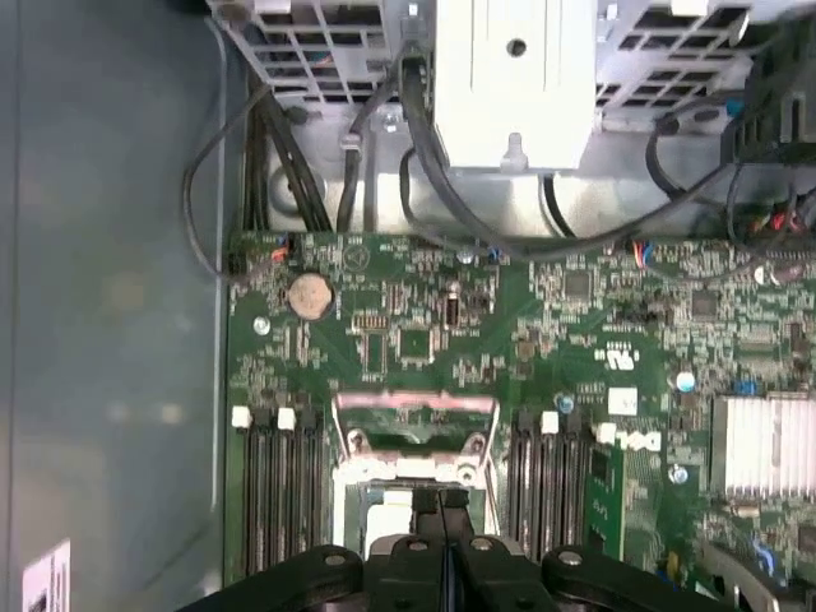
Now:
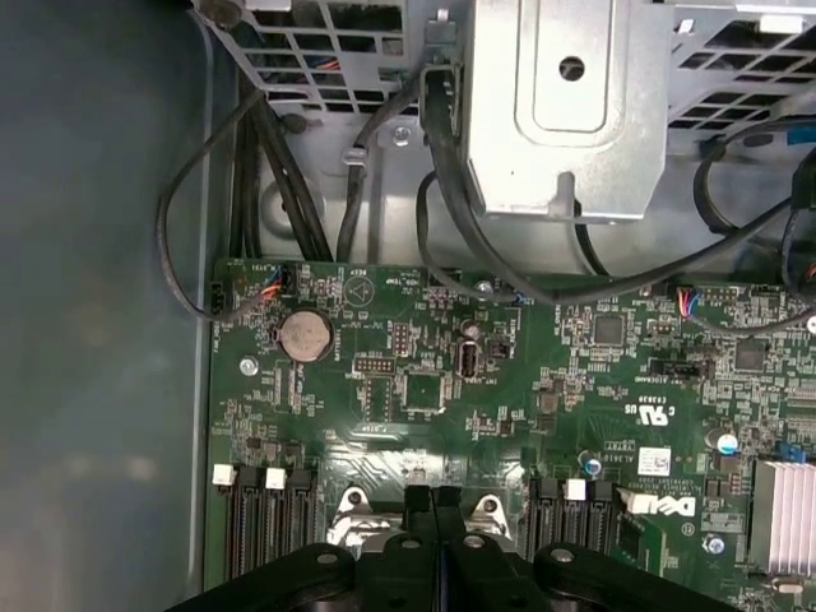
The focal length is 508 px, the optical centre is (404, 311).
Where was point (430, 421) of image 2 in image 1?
[421, 370]
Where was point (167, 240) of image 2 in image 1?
[191, 211]
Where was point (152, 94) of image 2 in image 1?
[177, 87]
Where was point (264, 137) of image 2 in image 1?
[271, 126]
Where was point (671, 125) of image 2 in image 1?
[626, 104]
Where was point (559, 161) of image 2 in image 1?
[509, 123]
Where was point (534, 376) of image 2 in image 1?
[513, 328]
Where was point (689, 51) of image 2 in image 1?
[621, 34]
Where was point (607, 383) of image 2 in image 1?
[578, 332]
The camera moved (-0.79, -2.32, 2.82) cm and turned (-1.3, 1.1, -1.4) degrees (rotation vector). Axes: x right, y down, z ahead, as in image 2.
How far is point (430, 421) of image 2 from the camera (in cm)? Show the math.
In image 1: (421, 370)
Lens distortion: small
With the camera's turn undone = (421, 370) rotated by (1.3, -1.1, 1.4) degrees = (410, 359)
Parallax in y = 359 − 421 = -62 px
Pixels from centre = 359 − 311 = 48 px
Depth = (focal length × move down − pixels from centre × move ahead) ÷ parallax = (508 × (-2.32) − 48 × 2.82) ÷ (-62) = (-1178.56 − 135.36) ÷ (-62) = -1313.92 ÷ (-62) = 21.2 cm
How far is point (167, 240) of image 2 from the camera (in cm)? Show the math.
In image 1: (191, 211)
Lens distortion: small
With the camera's turn undone = (191, 211) rotated by (1.3, -1.1, 1.4) degrees = (181, 193)
Parallax in y = 193 − 240 = -47 px
Pixels from centre = 193 − 311 = -118 px
Depth = (focal length × move down − pixels from centre × move ahead) ÷ parallax = (508 × (-2.32) − (-118) × 2.82) ÷ (-47) = (-1178.56 − (-332.76)) ÷ (-47) = -845.8 ÷ (-47) = 18.0 cm
